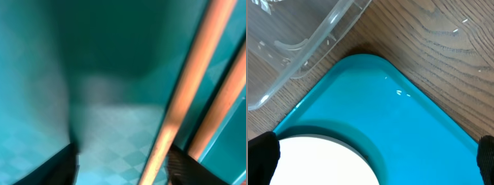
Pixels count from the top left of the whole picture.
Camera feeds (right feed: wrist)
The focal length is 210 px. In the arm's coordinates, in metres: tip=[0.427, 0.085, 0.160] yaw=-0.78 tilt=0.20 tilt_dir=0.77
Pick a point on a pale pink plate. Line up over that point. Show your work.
Pale pink plate: pixel (322, 164)
Spot straight below the gripper: (378, 64)
Offset right in the image ≈ -0.074 m
Offset up in the image ≈ -0.137 m
Image right, in the arm's axes = (cos(yaw), sin(yaw)) = (cos(-0.78), sin(-0.78)) = (0.711, -0.703)
Image up, in the arm's axes = (-sin(yaw), cos(yaw)) = (0.703, 0.711)
Move = offset right × image right + offset up × image up = -0.074 × (0.711, -0.703) + (-0.137) × (0.703, 0.711) = (-0.149, -0.045) m
Goal = tip + move = (0.427, 0.085) + (-0.149, -0.045) = (0.278, 0.040) m
Length of the move = √((-0.149)² + (-0.045)²) = 0.156 m
Already lined up (within 0.02 m)? 0.156 ≥ 0.02, so no
